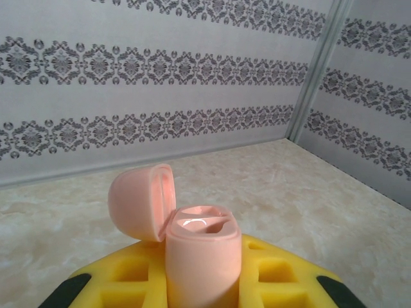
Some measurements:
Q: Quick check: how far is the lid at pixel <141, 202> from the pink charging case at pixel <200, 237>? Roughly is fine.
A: That's roughly 0.02 metres.
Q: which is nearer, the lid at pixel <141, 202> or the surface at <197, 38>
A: The lid at pixel <141, 202>.
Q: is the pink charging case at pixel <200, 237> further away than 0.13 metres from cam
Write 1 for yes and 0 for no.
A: 0
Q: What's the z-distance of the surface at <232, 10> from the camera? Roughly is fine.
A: Somewhere near 0.54 metres.
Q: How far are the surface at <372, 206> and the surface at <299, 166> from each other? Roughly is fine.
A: Roughly 0.19 metres in a straight line.
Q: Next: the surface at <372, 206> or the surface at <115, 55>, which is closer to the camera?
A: The surface at <115, 55> sits closer.
